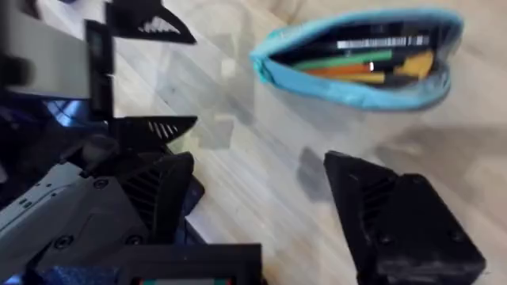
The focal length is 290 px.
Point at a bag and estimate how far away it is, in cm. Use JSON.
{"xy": [416, 95], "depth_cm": 28.7}
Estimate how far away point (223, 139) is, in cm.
46.9
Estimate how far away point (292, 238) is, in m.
0.42
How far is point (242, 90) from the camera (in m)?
0.45
